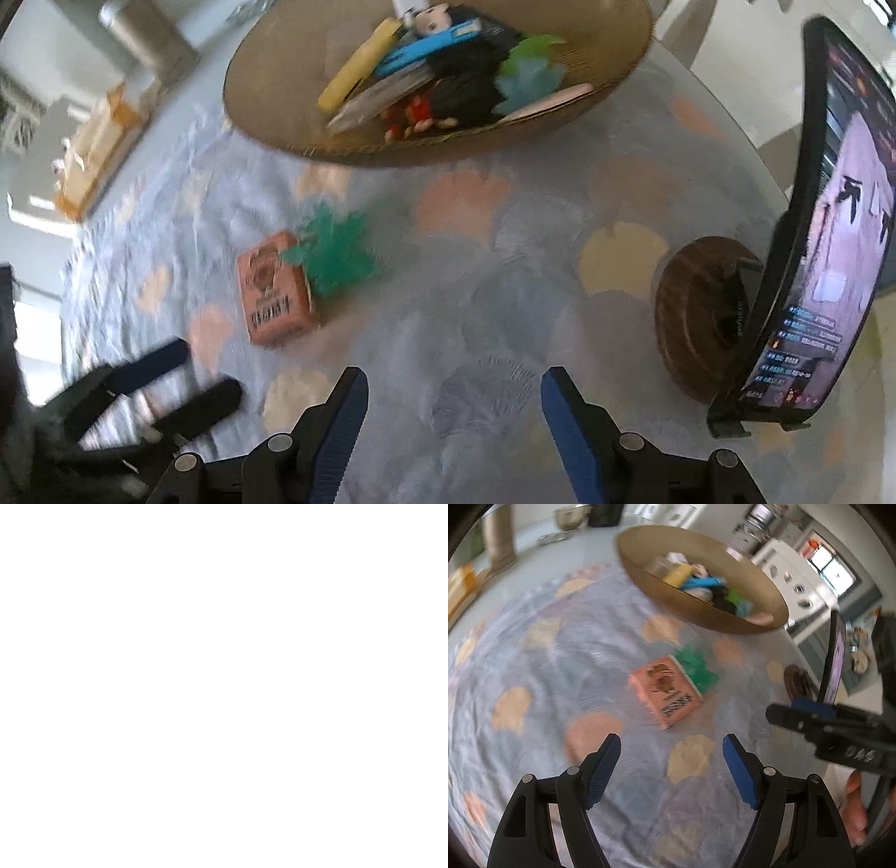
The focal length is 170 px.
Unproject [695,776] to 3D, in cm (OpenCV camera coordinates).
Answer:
(2.3, 8.0, 14.5)

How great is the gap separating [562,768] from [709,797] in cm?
13.7

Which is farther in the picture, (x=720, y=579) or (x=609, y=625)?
(x=720, y=579)

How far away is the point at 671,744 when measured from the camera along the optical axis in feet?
0.493

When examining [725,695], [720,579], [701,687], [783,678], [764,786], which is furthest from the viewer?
[783,678]

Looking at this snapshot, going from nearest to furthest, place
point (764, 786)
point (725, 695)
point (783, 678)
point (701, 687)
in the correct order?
point (764, 786) → point (701, 687) → point (725, 695) → point (783, 678)

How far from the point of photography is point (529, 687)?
12.5cm

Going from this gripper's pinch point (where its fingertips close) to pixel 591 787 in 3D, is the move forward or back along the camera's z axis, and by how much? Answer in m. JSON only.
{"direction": "back", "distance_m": 0.066}

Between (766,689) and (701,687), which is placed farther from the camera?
(766,689)

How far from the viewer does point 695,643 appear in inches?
7.96

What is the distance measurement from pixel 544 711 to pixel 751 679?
0.787ft

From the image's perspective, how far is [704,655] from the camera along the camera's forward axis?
19.9 cm

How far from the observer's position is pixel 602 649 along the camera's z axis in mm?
163

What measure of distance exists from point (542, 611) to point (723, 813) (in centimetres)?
30.9

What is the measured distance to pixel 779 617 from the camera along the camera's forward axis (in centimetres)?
19.2

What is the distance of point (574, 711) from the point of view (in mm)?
134

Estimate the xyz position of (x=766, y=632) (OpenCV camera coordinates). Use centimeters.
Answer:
(10.7, -6.5, 16.2)

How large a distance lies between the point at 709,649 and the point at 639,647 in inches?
3.44

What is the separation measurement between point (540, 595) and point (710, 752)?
0.965 feet

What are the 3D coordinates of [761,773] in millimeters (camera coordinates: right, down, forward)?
(46, 41, 70)

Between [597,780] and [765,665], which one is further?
[765,665]

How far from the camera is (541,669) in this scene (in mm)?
135

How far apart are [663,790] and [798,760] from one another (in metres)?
0.207

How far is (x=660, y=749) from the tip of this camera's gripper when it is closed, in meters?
0.024

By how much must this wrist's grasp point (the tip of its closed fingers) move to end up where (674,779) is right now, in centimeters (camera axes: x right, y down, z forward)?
(0.4, 4.4, 0.9)

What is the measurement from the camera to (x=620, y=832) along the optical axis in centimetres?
10.6

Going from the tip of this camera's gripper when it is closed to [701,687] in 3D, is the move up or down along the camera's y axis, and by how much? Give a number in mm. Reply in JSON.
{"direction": "up", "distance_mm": 38}
